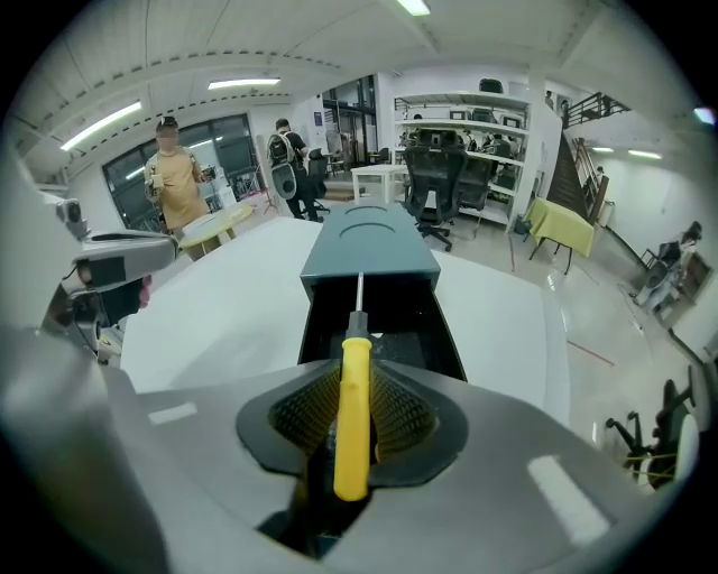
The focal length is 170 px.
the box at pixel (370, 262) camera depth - 18.6cm.
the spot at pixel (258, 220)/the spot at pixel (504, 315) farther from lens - The spot at pixel (258, 220).
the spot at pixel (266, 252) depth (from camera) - 38.7cm.
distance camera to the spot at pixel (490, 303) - 21.5cm.
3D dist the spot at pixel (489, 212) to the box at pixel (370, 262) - 315.1cm.
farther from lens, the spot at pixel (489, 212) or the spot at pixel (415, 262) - The spot at pixel (489, 212).
